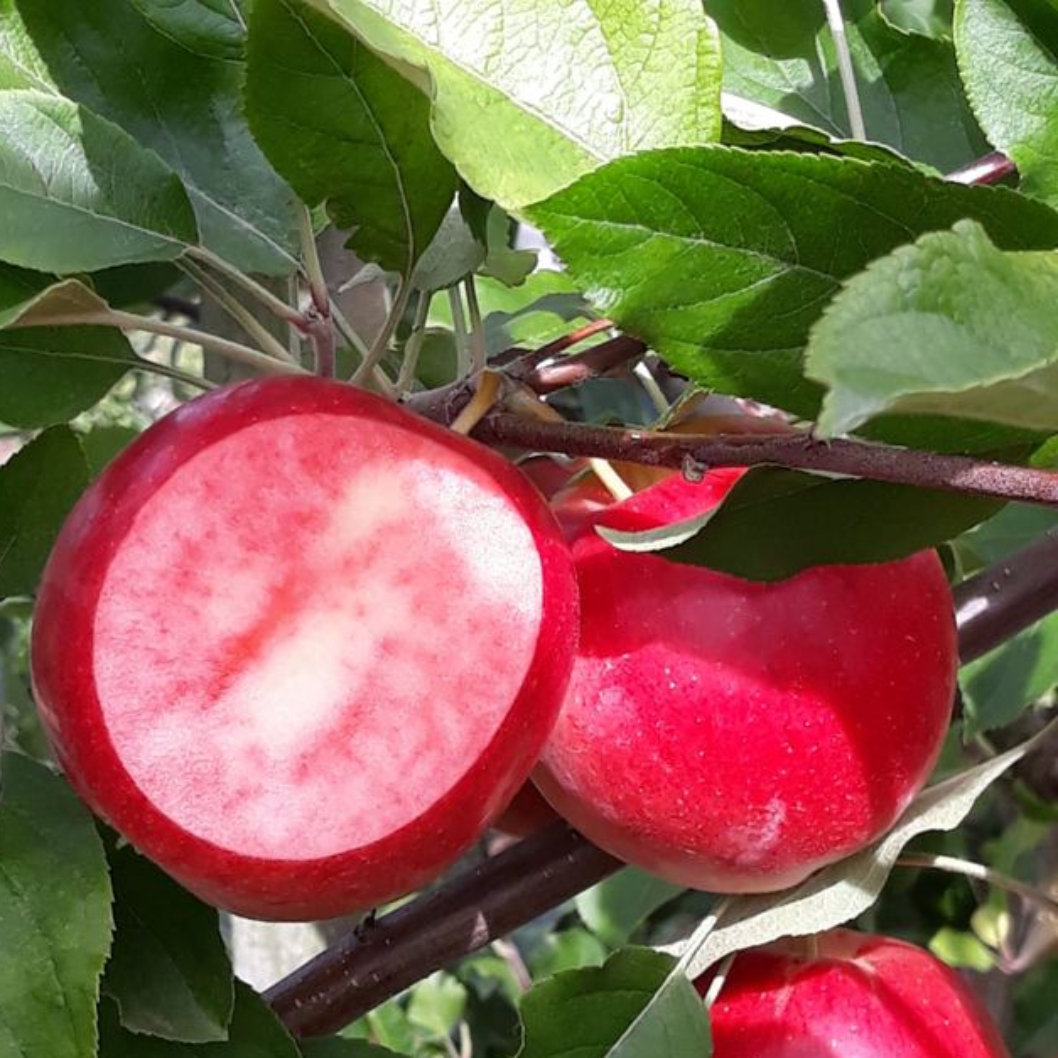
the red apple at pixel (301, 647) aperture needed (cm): 7.1
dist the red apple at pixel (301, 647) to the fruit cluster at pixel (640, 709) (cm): 6.6
